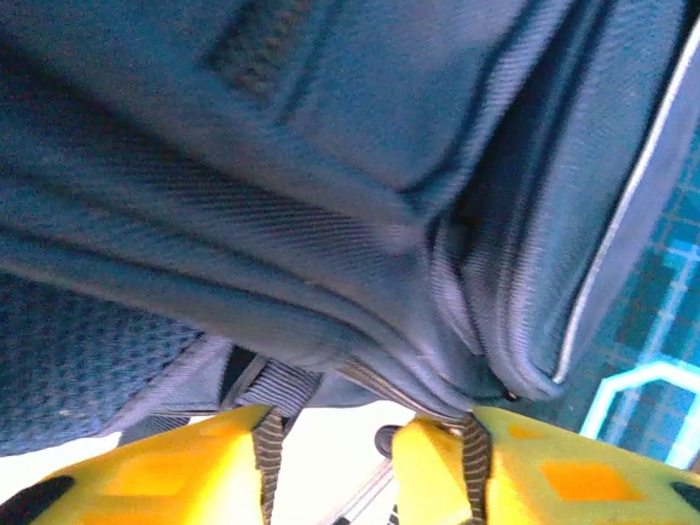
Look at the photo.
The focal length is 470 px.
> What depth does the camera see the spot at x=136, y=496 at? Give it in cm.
6.1
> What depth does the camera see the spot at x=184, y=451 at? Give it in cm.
7.2
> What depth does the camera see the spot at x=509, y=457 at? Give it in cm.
6.9
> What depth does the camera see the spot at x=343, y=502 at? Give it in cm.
49.1
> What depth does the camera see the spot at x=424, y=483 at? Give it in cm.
15.6
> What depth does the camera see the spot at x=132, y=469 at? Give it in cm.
6.9
